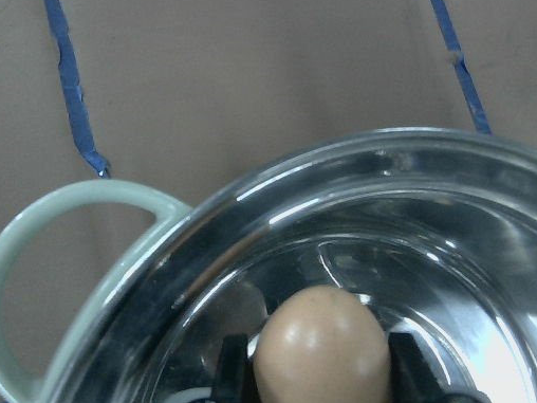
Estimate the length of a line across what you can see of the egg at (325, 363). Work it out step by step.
True size ≈ 3.9 cm
Endpoints: (253, 363), (389, 363)
Apparent size = 389 − 253 = 136 px
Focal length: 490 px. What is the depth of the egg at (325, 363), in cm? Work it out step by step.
Depth = focal length × true size / apparent size = 490 × 3.9 / 136 = 14.1 cm
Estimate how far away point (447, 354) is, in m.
0.230
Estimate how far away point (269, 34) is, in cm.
30.5
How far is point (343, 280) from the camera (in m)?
0.232
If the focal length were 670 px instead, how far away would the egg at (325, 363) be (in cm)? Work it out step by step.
Depth = focal length × true size / apparent size = 670 × 3.9 / 136 = 19.2 cm
